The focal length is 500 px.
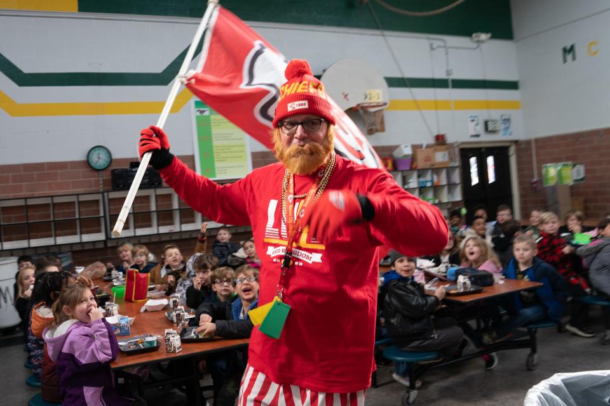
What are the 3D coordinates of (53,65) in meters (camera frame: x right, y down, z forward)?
(-3.81, -2.09, 7.61)

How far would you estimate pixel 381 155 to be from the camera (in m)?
9.87

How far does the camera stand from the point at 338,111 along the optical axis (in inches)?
105

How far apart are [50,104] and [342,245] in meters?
7.34

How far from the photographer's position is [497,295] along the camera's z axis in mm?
4168

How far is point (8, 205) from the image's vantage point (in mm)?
7340

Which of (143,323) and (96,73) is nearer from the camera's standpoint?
(143,323)

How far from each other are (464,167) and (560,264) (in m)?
5.81

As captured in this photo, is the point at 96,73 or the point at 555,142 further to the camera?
the point at 555,142

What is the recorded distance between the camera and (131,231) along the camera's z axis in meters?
7.84

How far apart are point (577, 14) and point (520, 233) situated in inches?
258

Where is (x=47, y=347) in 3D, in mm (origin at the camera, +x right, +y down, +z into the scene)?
(-1720, 965, 3352)

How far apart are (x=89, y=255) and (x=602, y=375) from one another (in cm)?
730

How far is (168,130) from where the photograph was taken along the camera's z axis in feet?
27.2

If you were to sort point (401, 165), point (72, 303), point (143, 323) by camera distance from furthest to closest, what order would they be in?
1. point (401, 165)
2. point (143, 323)
3. point (72, 303)

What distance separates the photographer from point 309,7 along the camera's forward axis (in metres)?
9.39

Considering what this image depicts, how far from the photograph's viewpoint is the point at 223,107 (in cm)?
272

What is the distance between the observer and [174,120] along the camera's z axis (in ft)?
27.4

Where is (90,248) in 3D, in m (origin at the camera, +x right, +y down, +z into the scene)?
(-3.30, 0.71, 7.71)

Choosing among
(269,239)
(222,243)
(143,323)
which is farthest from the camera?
(222,243)

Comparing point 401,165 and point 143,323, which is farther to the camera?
point 401,165

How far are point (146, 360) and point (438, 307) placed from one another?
2771 millimetres

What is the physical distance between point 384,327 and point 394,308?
0.46 metres
